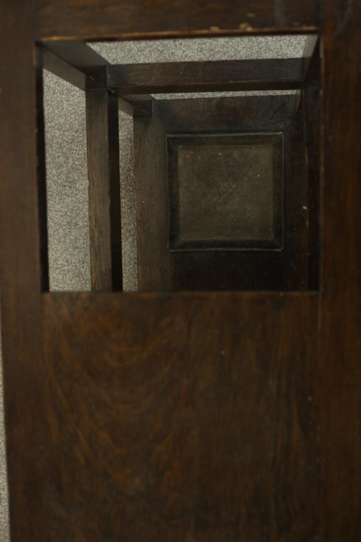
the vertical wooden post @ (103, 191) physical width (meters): 0.037
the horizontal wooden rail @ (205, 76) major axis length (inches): 9.3
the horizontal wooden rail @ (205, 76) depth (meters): 1.127
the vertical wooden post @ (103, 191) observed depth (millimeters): 1157
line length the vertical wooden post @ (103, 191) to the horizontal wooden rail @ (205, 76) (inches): 7.4
